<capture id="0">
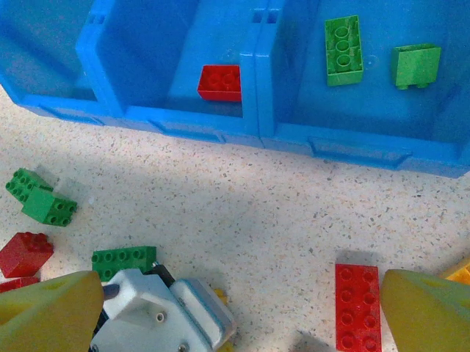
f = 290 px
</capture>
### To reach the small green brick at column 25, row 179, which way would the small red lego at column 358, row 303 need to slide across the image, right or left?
Left

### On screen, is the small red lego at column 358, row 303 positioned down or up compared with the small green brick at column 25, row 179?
Down

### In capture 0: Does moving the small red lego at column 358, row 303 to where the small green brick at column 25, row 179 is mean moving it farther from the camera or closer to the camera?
Farther

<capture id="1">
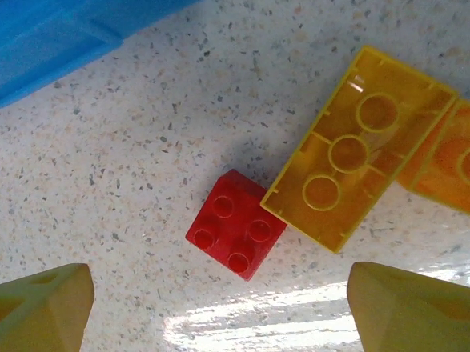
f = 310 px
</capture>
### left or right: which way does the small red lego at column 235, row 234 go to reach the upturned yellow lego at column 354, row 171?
Right

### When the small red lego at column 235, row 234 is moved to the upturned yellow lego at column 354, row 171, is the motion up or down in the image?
Up

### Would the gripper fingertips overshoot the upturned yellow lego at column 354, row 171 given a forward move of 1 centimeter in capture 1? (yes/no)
No

